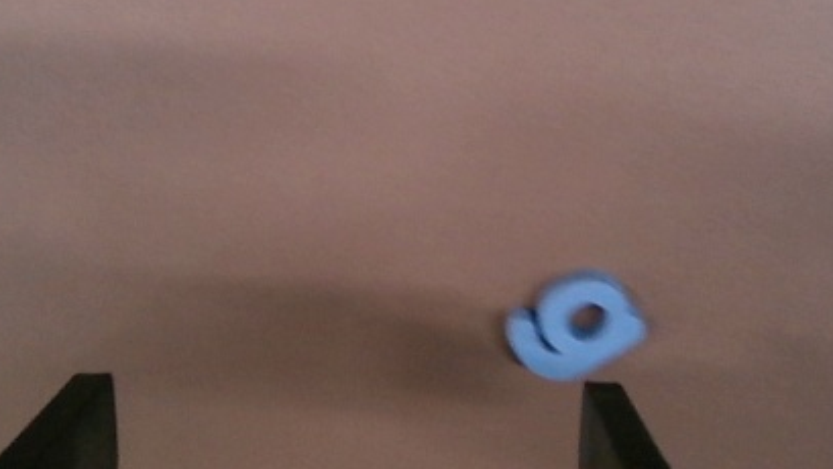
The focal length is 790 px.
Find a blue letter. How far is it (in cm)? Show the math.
Location: (575, 329)
Edges: (518, 361), (627, 293)
Size in pixels = sqrt((627 - 518)^2 + (361 - 293)^2) = 128 px
Real size ≈ 3.5 cm
Depth = focal length * real size / size in pixels = 790 * 3.5 / 128 = 21.6 cm
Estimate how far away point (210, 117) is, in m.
0.22
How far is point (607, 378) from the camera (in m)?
0.22
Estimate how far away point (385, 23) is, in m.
0.21
